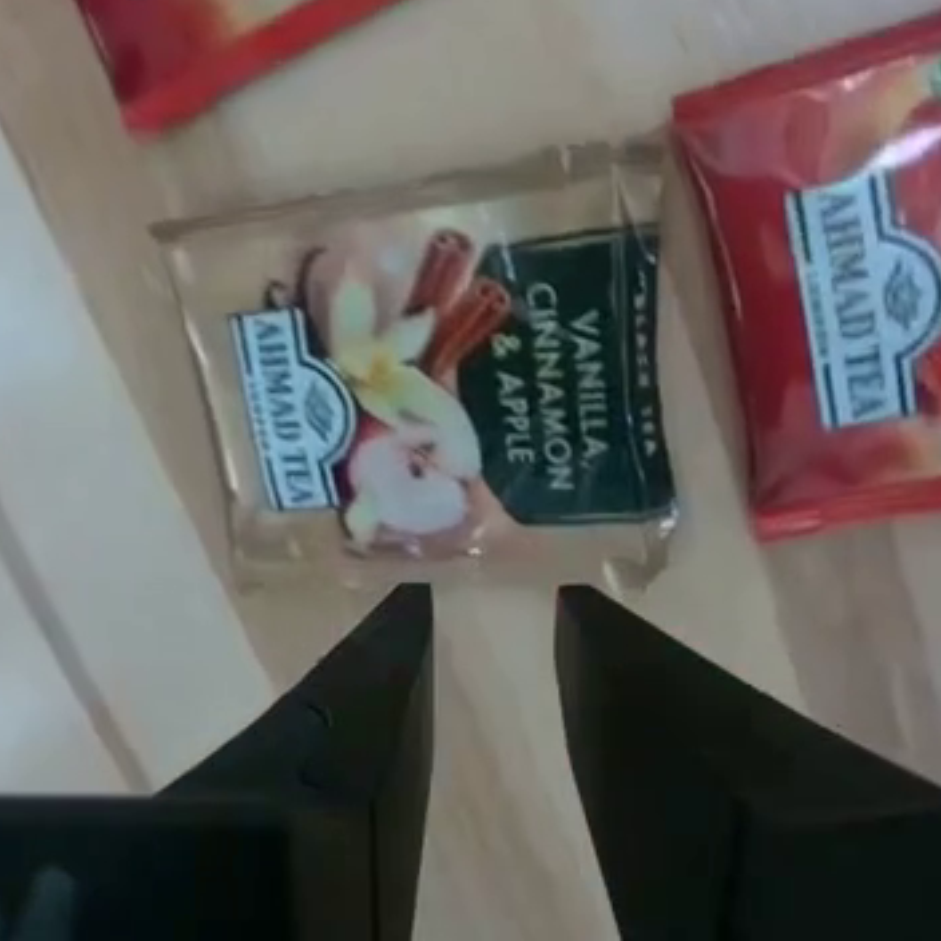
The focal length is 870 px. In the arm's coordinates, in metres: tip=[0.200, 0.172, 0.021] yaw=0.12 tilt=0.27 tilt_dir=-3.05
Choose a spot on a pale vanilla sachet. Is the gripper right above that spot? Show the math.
Pale vanilla sachet: at (450, 380)
Spot straight below the gripper: (531, 519)
Error right in the image ≈ -0.013 m
Error up in the image ≈ 0.021 m
Image right, in the arm's axes = (cos(yaw), sin(yaw)) = (cos(0.12), sin(0.12)) = (0.993, 0.120)
Image up, in the arm's axes = (-sin(yaw), cos(yaw)) = (-0.120, 0.993)
Move = error right × image right + error up × image up = -0.013 × (0.993, 0.120) + 0.021 × (-0.120, 0.993) = (-0.015, 0.019) m
Target = tip + move = (0.200, 0.172) + (-0.015, 0.019) = (0.185, 0.191) m
Distance to move = √((-0.015)² + 0.019²) = 0.024 m
Lined up (within 0.02 m)? 0.024 ≥ 0.02, so no
